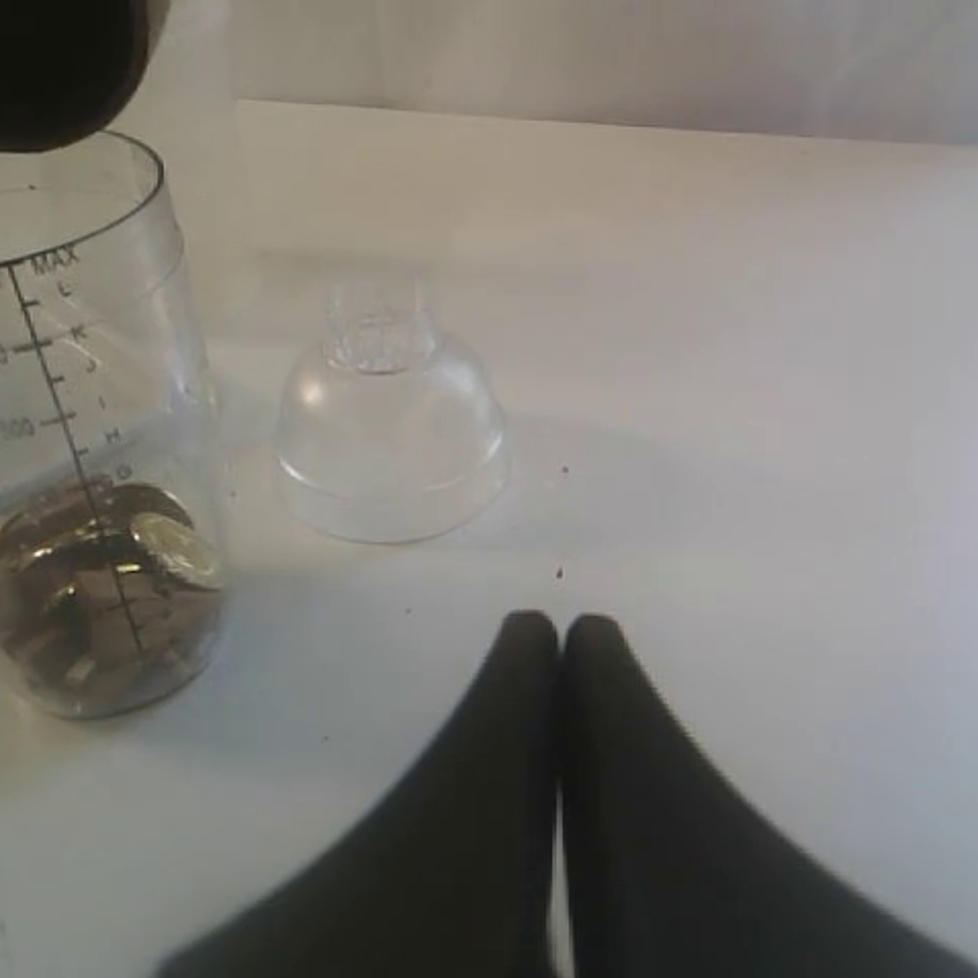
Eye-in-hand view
Do you know how far the fingertips are from the measuring cup located at x=89, y=438?
a: 17 centimeters b: 3 centimeters c: 10 centimeters d: 6 centimeters
-> a
